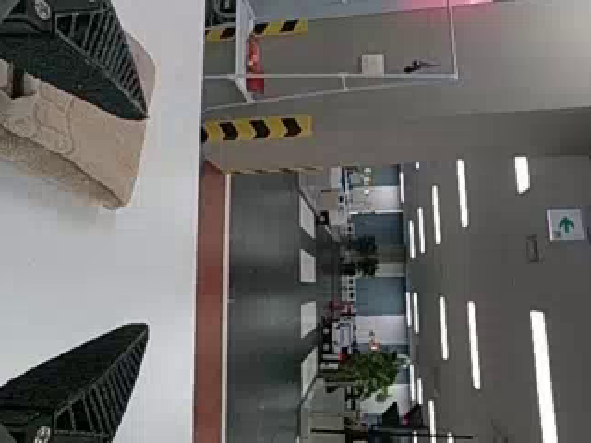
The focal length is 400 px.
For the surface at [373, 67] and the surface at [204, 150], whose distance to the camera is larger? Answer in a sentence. Out of the surface at [373, 67] and the surface at [204, 150], the one further from the camera is the surface at [204, 150].
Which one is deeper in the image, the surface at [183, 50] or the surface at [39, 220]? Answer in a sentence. Of the pair the surface at [39, 220] and the surface at [183, 50], the one farther out is the surface at [183, 50].
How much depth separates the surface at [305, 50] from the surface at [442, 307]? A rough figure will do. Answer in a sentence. The surface at [442, 307] is more remote from the camera than the surface at [305, 50] by 6.1 metres.
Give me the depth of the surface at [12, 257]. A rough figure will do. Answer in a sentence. Looking through the camera, the surface at [12, 257] is about 0.3 metres away.
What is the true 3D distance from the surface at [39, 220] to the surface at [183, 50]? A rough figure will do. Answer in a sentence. The straight-line distance between the surface at [39, 220] and the surface at [183, 50] is 0.4 metres.
